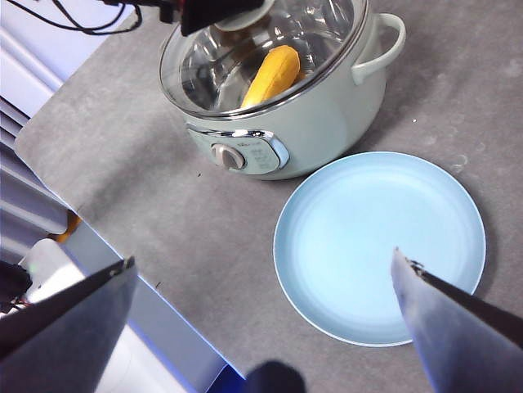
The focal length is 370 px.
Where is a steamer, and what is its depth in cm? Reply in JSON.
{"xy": [326, 106], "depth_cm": 35.9}
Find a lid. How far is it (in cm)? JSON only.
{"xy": [319, 33], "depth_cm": 47.4}
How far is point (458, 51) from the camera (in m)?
0.460
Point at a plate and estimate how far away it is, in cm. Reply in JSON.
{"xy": [381, 246], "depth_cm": 37.5}
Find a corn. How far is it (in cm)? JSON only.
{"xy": [272, 74], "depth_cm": 44.1}
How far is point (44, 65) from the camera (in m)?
1.228
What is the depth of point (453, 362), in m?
0.099
